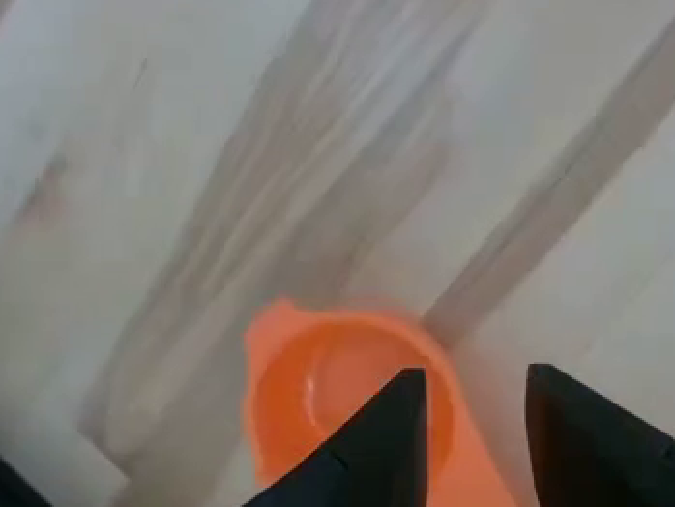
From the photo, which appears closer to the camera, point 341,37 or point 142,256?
point 341,37

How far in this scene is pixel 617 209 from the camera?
0.630ft

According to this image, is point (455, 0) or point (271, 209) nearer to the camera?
point (455, 0)

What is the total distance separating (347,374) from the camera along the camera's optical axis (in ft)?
0.71

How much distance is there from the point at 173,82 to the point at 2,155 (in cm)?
8.2

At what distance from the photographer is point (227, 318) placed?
243mm

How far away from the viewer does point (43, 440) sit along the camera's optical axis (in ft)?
0.90

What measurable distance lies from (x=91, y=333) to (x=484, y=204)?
165mm

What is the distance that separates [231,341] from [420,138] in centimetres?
10.4

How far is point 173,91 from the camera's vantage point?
0.24 meters

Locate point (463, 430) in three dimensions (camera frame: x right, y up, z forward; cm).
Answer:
(4.1, -5.8, 19.9)

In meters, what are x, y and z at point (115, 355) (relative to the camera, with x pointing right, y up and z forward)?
(-0.088, -0.041, 0.261)

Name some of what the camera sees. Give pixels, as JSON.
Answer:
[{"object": "orange cup", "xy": [354, 405]}]

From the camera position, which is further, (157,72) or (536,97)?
(157,72)

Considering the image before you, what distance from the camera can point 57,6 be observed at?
0.26m

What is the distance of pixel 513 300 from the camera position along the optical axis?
0.21 metres

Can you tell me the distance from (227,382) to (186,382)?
0.058 feet

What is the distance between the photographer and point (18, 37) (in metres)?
0.26
